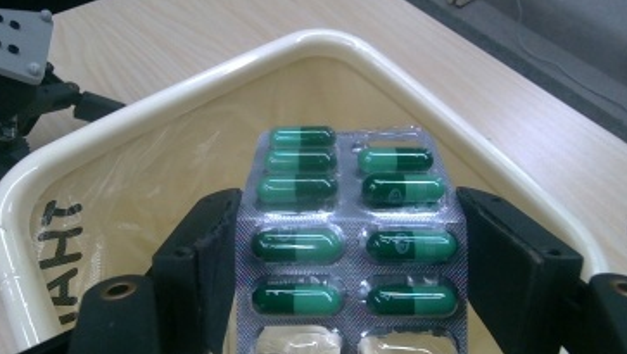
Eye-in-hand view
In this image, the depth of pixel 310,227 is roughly 8.2 cm.
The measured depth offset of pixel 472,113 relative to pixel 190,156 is 18.9 cm.
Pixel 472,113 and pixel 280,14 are 23.0 cm apart.
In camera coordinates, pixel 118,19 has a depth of 39.3 cm.
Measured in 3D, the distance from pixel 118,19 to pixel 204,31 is 9.1 cm.
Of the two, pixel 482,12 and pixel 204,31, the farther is pixel 482,12.
